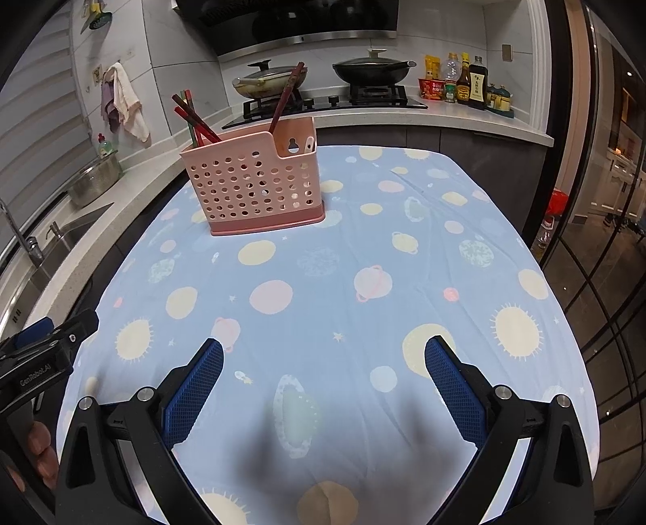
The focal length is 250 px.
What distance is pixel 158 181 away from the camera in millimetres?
511

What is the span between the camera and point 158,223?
43.1 centimetres

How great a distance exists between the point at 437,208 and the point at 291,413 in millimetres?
345

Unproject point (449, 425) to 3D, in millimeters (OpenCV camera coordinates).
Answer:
(100, 123, 154)

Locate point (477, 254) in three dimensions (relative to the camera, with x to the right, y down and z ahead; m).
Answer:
(0.197, -0.022, 0.280)

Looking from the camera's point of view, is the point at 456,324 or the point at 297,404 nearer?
the point at 297,404

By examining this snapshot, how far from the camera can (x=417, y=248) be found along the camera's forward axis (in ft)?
0.97

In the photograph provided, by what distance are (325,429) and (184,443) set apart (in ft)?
0.43

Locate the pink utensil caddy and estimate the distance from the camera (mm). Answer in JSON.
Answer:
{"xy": [259, 188], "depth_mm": 314}

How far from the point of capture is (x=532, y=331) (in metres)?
0.19

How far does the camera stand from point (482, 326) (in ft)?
0.69

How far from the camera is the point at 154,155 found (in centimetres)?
72.9

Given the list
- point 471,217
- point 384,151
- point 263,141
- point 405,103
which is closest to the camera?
point 263,141

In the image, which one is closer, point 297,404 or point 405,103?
point 297,404

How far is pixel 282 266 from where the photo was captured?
11.82 inches

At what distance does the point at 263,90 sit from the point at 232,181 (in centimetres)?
74.4

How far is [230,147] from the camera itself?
266mm

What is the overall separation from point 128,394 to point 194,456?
11.5 centimetres
